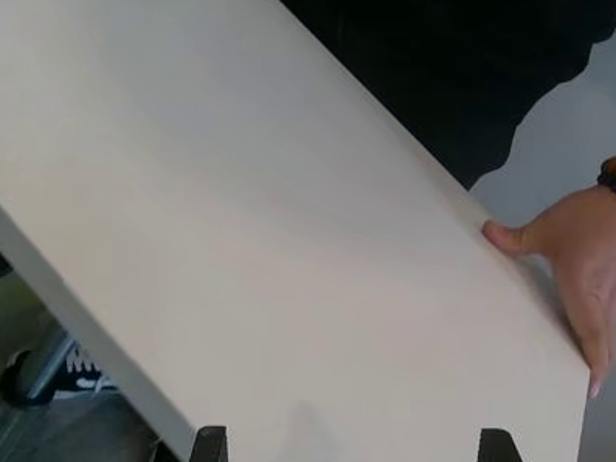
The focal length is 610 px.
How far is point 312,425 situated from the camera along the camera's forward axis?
0.762 feet

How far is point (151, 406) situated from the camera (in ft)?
0.67

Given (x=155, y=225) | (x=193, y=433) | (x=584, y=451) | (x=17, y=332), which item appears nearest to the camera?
(x=193, y=433)

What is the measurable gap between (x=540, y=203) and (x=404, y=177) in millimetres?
994

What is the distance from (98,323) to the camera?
0.678ft

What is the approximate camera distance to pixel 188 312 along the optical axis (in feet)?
0.77

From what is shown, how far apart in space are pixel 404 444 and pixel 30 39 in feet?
0.83

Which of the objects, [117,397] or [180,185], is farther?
[117,397]

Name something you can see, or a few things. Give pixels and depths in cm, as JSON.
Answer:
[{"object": "table", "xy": [280, 292], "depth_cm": 27.6}]

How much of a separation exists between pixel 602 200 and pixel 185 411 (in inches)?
14.26

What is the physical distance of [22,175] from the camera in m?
0.23

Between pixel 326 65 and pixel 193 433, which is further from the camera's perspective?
pixel 326 65

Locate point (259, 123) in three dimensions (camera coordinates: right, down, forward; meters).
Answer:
(-0.029, -0.065, 0.377)

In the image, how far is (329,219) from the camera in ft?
1.14

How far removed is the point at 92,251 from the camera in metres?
0.23

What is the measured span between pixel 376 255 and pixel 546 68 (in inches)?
14.74

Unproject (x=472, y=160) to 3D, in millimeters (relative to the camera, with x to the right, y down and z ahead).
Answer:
(188, -80, 707)

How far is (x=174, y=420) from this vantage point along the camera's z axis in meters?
0.20
